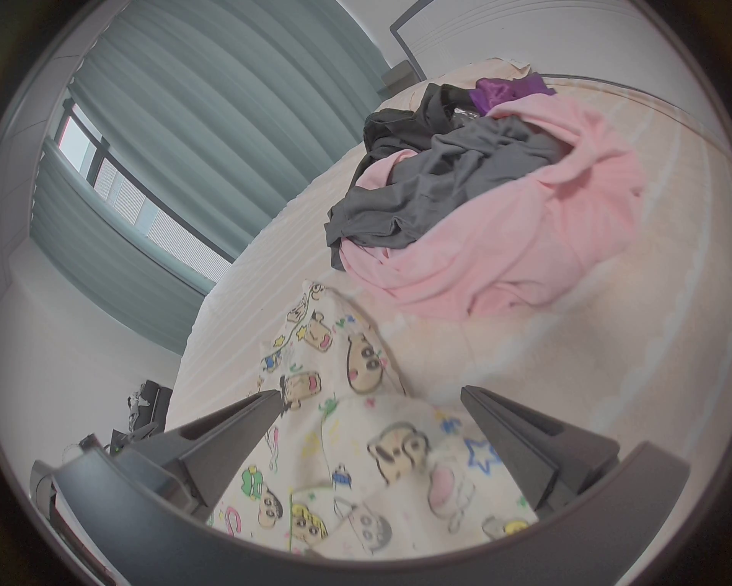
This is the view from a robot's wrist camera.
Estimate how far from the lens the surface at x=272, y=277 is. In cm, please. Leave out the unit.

46.6

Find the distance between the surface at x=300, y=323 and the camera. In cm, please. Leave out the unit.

24.9

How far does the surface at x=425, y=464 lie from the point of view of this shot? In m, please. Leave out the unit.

0.090

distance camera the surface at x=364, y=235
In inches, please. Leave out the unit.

9.3

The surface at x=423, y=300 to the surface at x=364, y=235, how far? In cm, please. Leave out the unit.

11.6

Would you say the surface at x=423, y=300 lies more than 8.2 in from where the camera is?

no

